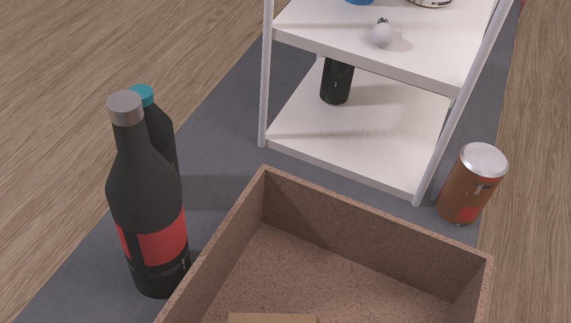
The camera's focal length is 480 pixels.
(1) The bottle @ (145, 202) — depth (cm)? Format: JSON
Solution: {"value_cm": 48.0}
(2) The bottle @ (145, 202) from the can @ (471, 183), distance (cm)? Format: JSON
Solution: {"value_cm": 43.2}
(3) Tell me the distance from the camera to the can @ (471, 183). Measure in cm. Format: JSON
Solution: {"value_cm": 66.2}
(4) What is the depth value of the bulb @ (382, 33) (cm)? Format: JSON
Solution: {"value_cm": 61.1}
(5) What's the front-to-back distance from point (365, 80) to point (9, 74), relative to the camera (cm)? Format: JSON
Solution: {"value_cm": 137.3}
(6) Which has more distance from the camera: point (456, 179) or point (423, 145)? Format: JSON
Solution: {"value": "point (423, 145)"}
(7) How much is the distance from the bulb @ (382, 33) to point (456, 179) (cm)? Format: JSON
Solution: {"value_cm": 23.1}
